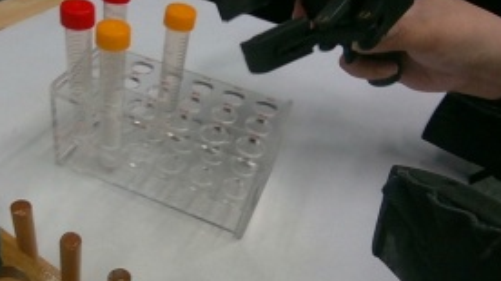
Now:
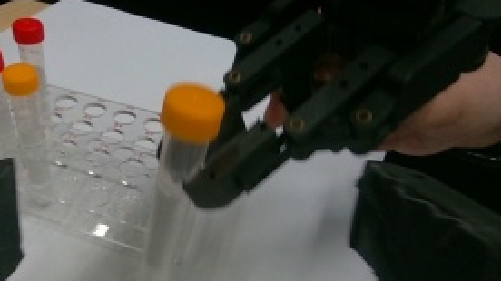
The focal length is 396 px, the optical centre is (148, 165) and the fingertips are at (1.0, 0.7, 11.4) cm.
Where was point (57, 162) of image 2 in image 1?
[135, 123]
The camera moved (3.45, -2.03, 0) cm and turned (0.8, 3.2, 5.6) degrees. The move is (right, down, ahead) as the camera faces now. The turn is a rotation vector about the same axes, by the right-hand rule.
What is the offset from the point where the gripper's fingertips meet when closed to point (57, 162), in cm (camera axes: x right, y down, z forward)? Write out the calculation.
Same point in image 1: (135, 123)
Lens distortion: small
With the camera's turn undone = (135, 123) rotated by (-0.8, -3.2, -5.6) degrees = (109, 131)
Disparity in x = 109 - 57 = 52 px
Pixels from centre = 109 - 148 = -39 px
Depth = (focal length * move right - pixels from centre * move ahead) / disparity = (396 * 3.45 - (-39) * 0) / 52 = (1366.2 - 0) / 52 = 1366.2 / 52 = 26.3 cm
Right of the camera = (x - centre x) * depth / focal length = (57 - 148) * 26.3 / 396 = -6.0 cm
Down from the camera = (y - centre y) * depth / focal length = (162 - 165) * 26.3 / 396 = -0.2 cm
Offset = (right, down, depth) - fingertips = (-6.0, -0.2, 26.3) - (1.0, 0.7, 11.4) = (-7.0, -0.9, 14.9) cm
Would closing now pinch that exact spot? no
